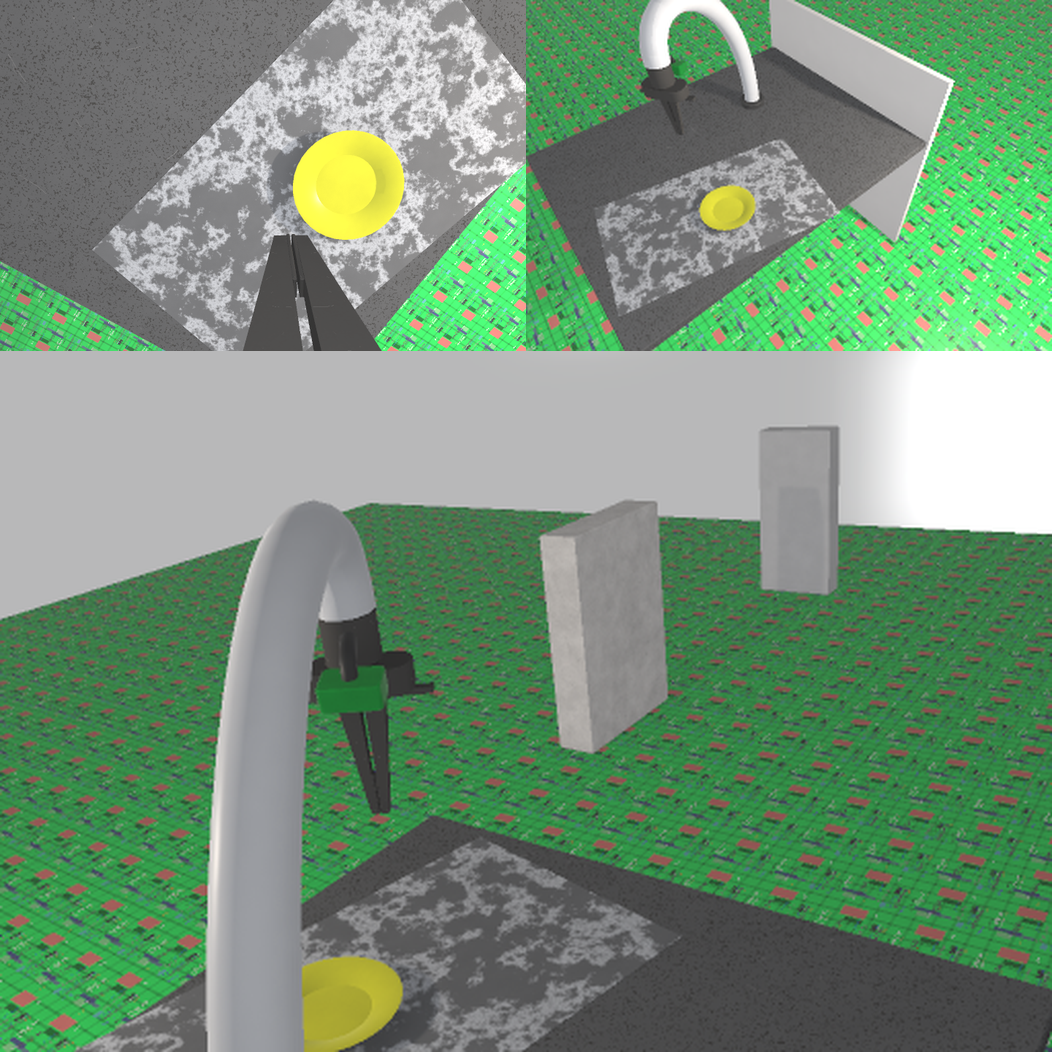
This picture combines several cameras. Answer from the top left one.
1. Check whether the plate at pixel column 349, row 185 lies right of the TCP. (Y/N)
Y
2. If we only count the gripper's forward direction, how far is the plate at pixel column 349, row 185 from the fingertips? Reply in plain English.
Projected onto the approach axis, the distance from the fingertips to the plate at pixel column 349, row 185 comes to 24.1 cm.
